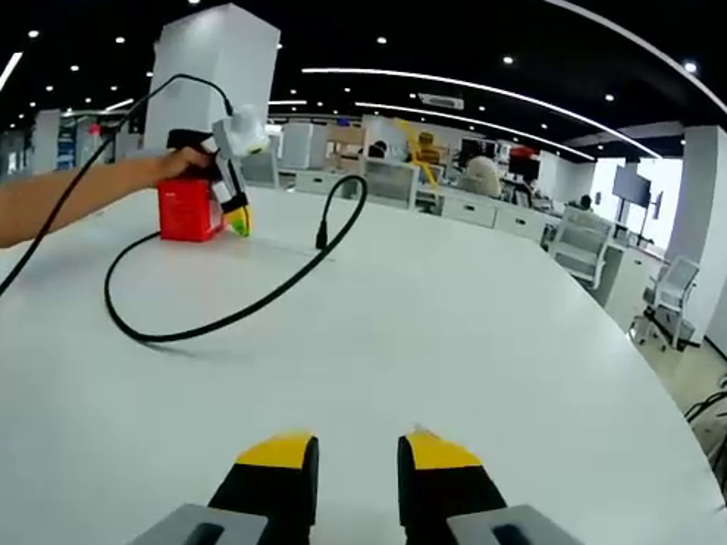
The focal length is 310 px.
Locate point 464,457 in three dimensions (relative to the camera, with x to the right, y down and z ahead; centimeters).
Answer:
(3.4, 6.1, 8.5)

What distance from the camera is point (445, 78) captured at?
4286 millimetres

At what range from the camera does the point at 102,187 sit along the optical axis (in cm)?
31.6

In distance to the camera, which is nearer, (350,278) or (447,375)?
(447,375)

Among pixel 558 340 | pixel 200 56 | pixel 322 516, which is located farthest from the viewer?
pixel 200 56

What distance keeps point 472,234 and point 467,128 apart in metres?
5.423

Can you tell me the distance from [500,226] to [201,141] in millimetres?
2149

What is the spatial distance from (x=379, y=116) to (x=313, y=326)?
5.711 metres

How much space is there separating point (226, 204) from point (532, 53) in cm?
430.7

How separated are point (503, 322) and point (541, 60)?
14.453 ft

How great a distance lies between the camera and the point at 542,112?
4.586 meters

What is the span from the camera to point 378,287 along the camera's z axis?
1.214 ft

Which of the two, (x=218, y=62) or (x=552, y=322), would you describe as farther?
(x=218, y=62)

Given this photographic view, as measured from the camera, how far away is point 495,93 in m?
4.547

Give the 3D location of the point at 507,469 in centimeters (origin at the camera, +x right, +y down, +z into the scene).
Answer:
(8.8, 11.7, 14.4)

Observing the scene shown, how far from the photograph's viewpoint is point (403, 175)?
222.1 centimetres

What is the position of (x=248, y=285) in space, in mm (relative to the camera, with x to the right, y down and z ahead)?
(-126, 14, 325)

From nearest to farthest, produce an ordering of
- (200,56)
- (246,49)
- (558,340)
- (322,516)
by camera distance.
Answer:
(322,516) < (558,340) < (200,56) < (246,49)

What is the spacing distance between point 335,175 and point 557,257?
1.827m

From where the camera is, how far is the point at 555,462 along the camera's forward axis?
146mm

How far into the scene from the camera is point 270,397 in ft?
0.598

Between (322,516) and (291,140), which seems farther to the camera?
(291,140)

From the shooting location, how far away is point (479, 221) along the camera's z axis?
216.8cm
